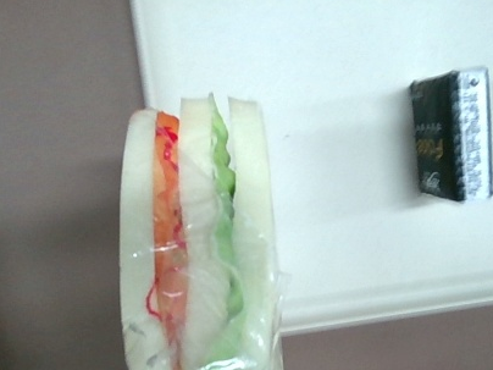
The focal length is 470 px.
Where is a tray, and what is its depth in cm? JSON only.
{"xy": [369, 247], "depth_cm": 32.9}
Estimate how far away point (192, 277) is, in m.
0.124
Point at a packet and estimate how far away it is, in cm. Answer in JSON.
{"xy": [452, 137], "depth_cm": 27.0}
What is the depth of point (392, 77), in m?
0.307
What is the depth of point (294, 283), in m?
0.328
